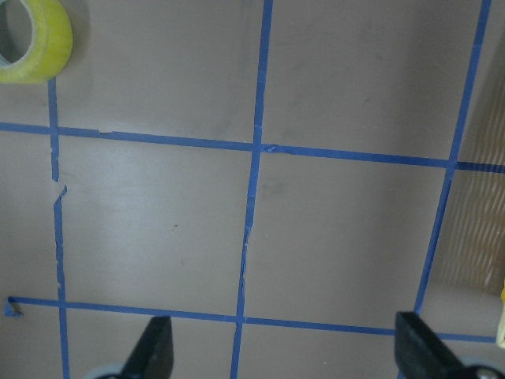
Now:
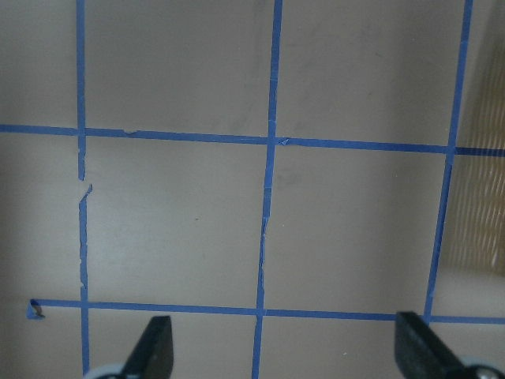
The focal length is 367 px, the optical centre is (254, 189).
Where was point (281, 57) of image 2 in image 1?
[270, 56]
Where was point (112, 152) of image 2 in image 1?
[87, 153]
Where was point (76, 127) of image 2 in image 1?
[48, 125]
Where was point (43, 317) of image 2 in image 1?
[22, 314]
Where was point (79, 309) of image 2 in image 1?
[57, 308]
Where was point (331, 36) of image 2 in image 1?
[326, 34]
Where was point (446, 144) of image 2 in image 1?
[447, 157]
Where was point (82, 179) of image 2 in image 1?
[56, 180]
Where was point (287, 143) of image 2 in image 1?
[274, 150]
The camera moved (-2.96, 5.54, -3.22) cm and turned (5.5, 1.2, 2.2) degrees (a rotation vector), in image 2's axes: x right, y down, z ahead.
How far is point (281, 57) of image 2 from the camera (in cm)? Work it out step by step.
In image 1: (270, 56)
Lens distortion: small
Corrected for the turn = (270, 56) rotated by (-5.5, -1.2, -2.2) degrees = (258, 94)
Shift in y = 94 − 57 = 37 px
Pixels from centre = 94 − 189 = -95 px
Depth = (focal length × move down − pixels from centre × move ahead) ÷ shift = (367 × 5.54 − (-95) × (-3.22)) ÷ 37 = (2033.18 − 305.9) ÷ 37 = 1727.28 ÷ 37 = 46.7 cm
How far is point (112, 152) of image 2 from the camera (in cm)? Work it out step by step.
In image 1: (87, 153)
Lens distortion: small
Corrected for the turn = (87, 153) rotated by (-5.5, -1.2, -2.2) degrees = (78, 195)
Shift in y = 195 − 152 = 43 px
Pixels from centre = 195 − 189 = 6 px
Depth = (focal length × move down − pixels from centre × move ahead) ÷ shift = (367 × 5.54 − 6 × (-3.22)) ÷ 43 = (2033.18 − (-19.32)) ÷ 43 = 2052.5 ÷ 43 = 47.7 cm
